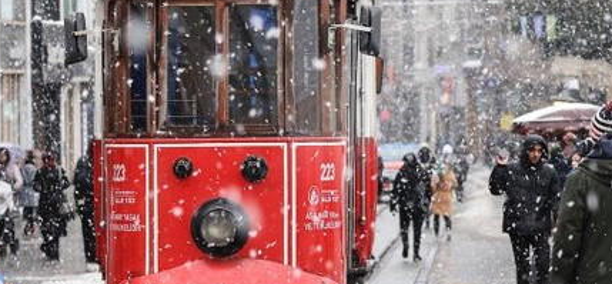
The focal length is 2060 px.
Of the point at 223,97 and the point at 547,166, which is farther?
the point at 547,166

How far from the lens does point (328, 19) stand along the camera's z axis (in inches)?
539

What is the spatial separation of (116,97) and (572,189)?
4.50 m

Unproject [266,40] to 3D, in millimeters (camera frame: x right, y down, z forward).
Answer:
(-263, -668, 13565)

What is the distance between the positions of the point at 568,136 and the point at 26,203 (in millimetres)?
11894

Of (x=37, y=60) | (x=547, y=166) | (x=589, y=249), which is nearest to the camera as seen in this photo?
(x=589, y=249)

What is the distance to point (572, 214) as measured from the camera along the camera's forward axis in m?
9.97

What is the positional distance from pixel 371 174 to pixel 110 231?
3.11 metres

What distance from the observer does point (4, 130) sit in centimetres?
4340

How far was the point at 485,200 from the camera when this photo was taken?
51.3m

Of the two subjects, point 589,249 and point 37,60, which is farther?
point 37,60

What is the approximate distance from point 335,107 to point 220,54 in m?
0.90

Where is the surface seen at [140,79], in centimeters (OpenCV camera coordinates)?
(-110, -42, 1360)

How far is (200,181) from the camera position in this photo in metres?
13.6

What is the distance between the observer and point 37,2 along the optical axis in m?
46.2

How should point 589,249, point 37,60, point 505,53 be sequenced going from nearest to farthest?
point 589,249 → point 37,60 → point 505,53

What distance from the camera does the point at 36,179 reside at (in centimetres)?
2685

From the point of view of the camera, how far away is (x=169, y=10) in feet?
44.6

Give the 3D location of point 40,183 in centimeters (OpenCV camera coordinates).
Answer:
(-341, 53, 2636)

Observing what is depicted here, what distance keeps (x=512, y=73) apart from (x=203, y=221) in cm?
6312

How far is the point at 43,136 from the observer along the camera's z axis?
47.8 meters

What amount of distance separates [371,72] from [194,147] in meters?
3.32
